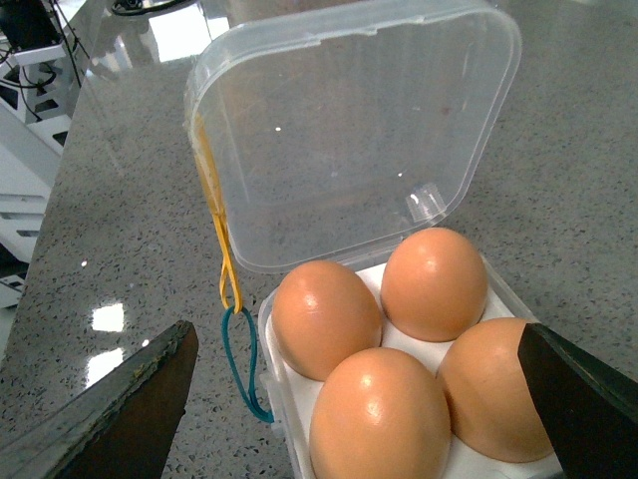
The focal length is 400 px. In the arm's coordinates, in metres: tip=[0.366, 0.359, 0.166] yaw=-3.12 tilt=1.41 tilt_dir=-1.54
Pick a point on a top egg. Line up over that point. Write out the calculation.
Top egg: pixel (435, 274)
Where the gripper would land: (352, 380)
Gap right in the image ≈ 0.033 m
Gap up in the image ≈ 0.042 m
Image right, in the arm's axes = (cos(yaw), sin(yaw)) = (cos(-3.12), sin(-3.12)) = (-1.000, -0.022)
Image up, in the arm's axes = (-sin(yaw), cos(yaw)) = (0.022, -1.000)
Move = gap right × image right + gap up × image up = 0.033 × (-1.000, -0.022) + 0.042 × (0.022, -1.000) = (-0.032, -0.043) m
Goal = tip + move = (0.366, 0.359) + (-0.032, -0.043) = (0.334, 0.316) m
Length of the move = √((-0.032)² + (-0.043)²) = 0.054 m
Lined up to begin with (within 0.02 m)? 0.054 ≥ 0.02, so no
